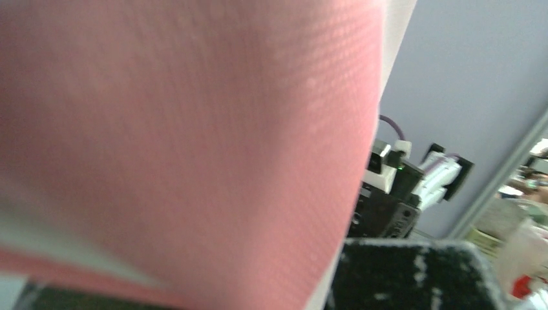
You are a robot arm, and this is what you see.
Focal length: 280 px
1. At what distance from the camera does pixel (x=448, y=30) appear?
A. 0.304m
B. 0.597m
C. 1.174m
B
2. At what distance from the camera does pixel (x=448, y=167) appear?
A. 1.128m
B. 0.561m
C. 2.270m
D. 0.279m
B
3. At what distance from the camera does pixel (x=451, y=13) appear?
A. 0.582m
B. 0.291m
A
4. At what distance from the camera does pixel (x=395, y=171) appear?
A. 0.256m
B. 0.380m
B
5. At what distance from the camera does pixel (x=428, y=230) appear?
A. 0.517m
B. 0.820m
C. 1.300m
B
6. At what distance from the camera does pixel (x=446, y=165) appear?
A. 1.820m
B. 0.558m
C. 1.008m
B
